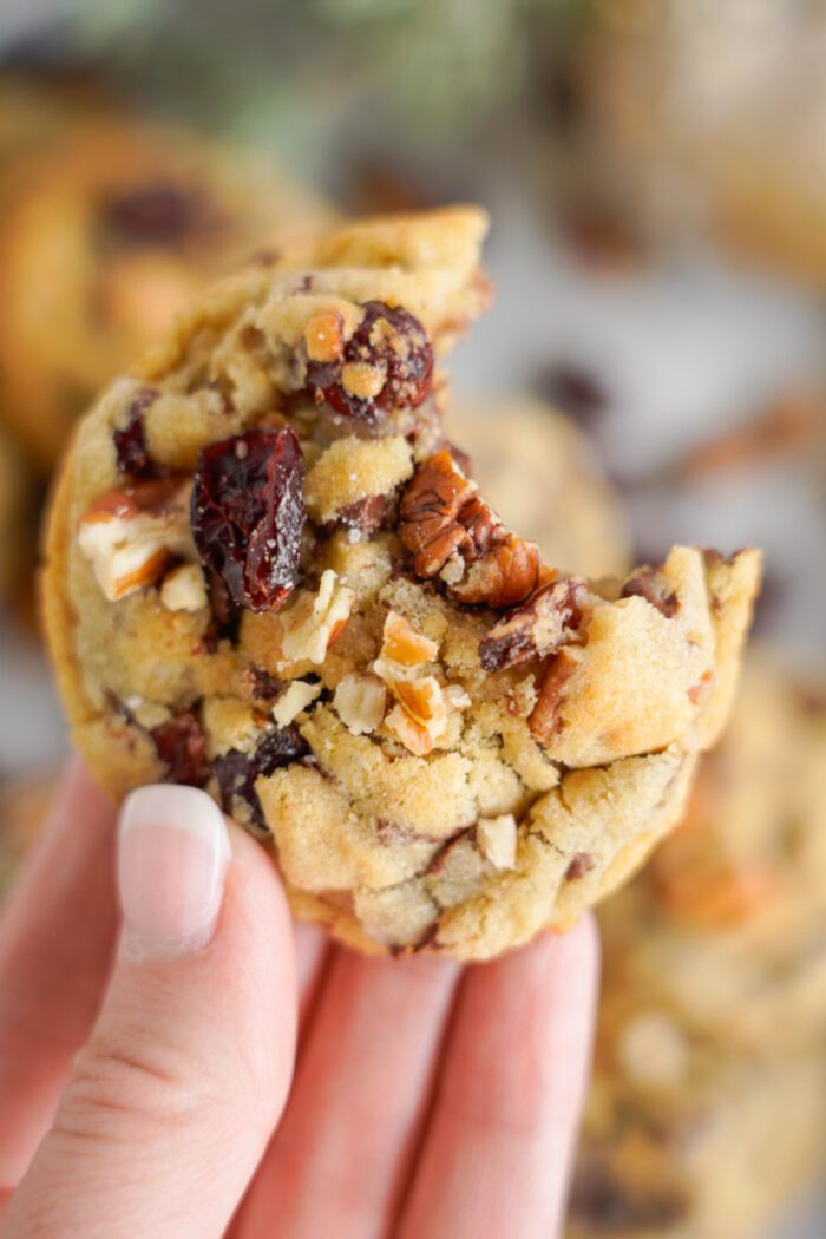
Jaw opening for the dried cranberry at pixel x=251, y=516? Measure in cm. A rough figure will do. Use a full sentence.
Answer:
To fit around the dried cranberry at pixel x=251, y=516, the fingers should spread 1 cm.
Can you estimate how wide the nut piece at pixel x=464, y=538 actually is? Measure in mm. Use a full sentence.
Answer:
Measured across, the nut piece at pixel x=464, y=538 comes to 9 mm.
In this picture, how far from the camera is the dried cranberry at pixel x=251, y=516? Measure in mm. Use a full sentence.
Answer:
The distance between the lens and the dried cranberry at pixel x=251, y=516 is 152 mm.
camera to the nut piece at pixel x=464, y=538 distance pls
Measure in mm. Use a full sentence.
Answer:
The distance between the lens and the nut piece at pixel x=464, y=538 is 154 mm.
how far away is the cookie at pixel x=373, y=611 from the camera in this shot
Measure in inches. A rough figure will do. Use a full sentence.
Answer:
The z-distance from the camera to the cookie at pixel x=373, y=611 is 6 in.
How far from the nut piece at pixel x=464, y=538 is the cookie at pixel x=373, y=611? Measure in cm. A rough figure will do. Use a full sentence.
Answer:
The distance from the cookie at pixel x=373, y=611 to the nut piece at pixel x=464, y=538 is 1 cm.
